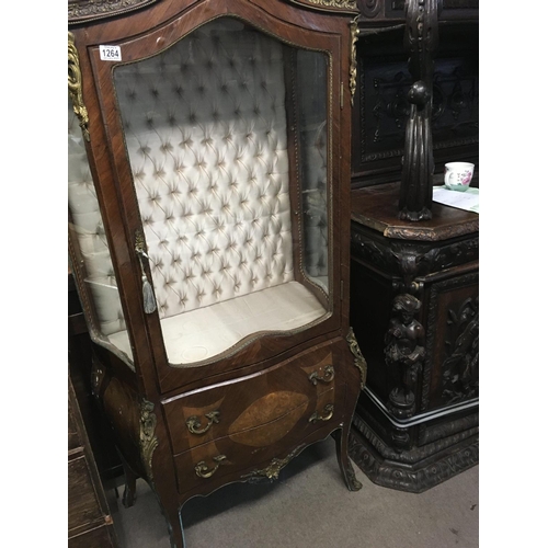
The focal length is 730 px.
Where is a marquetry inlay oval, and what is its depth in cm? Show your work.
Pixel: (269, 419)
Opposite edges: (231, 438), (306, 397)
Size in pixels = √((306 - 231)² + (438 - 397)²) = 85 px
Actual size ≈ 24.5 cm
Distance = focal length × actual size / size in pixels = 730 × 24.5 / 85 = 210.4 cm
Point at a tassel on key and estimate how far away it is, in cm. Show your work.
Pixel: (144, 276)
Opposite edges: (138, 232), (150, 312)
Size in pixels = √((150 - 138)² + (312 - 232)²) = 81 px
Actual size ≈ 20.3 cm
Distance = focal length × actual size / size in pixels = 730 × 20.3 / 81 = 183.0 cm
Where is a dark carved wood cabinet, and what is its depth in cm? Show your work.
Pixel: (414, 342)
Opposite edges: (397, 186), (419, 491)
Size in pixels = √((419 - 397)² + (491 - 186)²) = 306 px
Actual size ≈ 98.8 cm
Distance = focal length × actual size / size in pixels = 730 × 98.8 / 306 = 235.7 cm
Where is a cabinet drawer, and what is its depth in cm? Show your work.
Pixel: (252, 399)
Opposite edges: (169, 430), (338, 366)
Size in pixels = √((338 - 169)² + (430 - 366)²) = 181 px
Actual size ≈ 50.7 cm
Distance = focal length × actual size / size in pixels = 730 × 50.7 / 181 = 204.5 cm
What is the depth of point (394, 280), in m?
2.231
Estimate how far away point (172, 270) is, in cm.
218.4
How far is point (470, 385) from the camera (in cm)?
247.4
